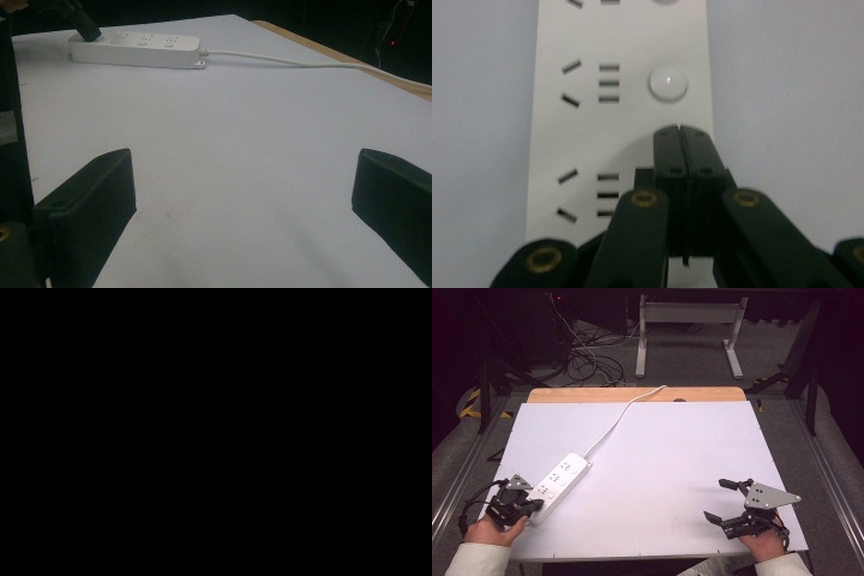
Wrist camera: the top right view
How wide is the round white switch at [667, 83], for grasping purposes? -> 0.6in
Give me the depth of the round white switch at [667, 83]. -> 4.6in
